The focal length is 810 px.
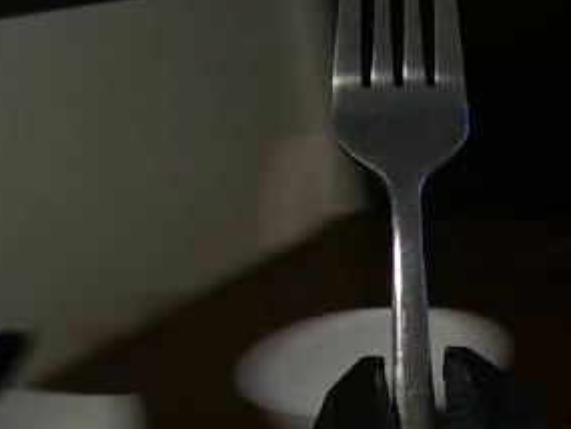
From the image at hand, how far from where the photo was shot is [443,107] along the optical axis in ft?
0.411

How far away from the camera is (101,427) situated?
0.547 metres

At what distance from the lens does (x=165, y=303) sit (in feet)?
2.732

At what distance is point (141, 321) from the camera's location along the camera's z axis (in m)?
0.812
